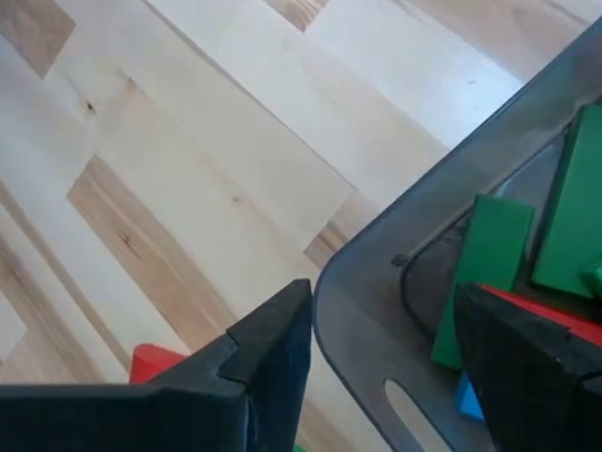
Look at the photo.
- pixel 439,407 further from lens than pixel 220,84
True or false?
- False.
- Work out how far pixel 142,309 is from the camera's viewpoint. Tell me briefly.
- About 26.0 cm.
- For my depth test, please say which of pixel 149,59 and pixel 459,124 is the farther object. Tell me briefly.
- Pixel 149,59 is the more distant one.
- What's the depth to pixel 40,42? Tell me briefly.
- 30.7 cm from the camera.
